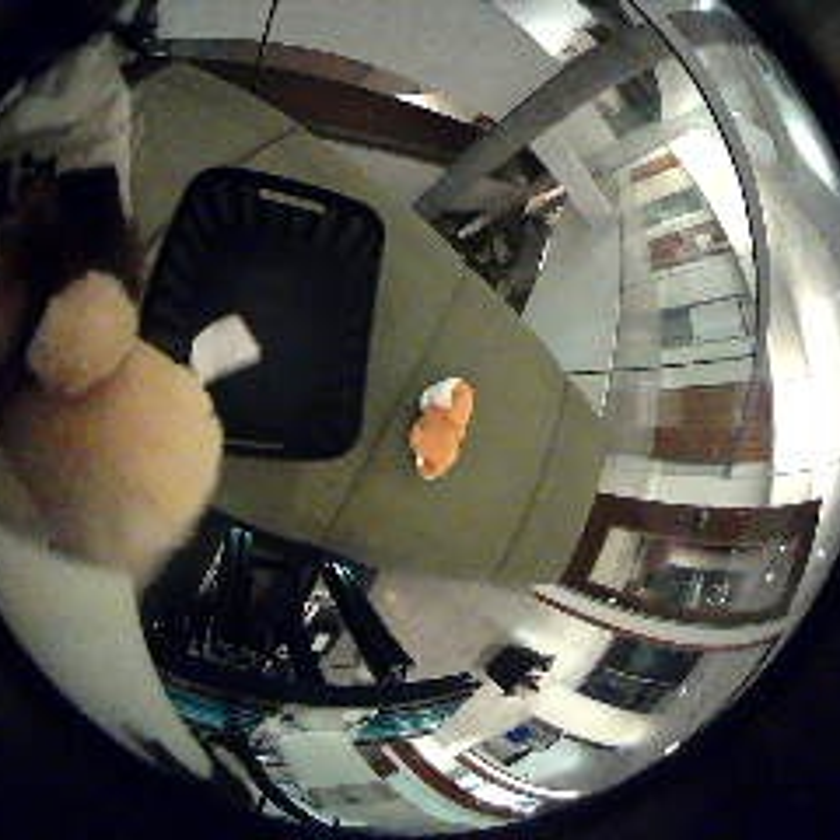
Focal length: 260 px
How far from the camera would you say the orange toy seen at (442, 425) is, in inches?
19.0 in
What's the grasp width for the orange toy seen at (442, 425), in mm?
104 mm
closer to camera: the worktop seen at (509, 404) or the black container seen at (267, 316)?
The black container
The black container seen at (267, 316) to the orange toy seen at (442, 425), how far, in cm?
37.4 cm
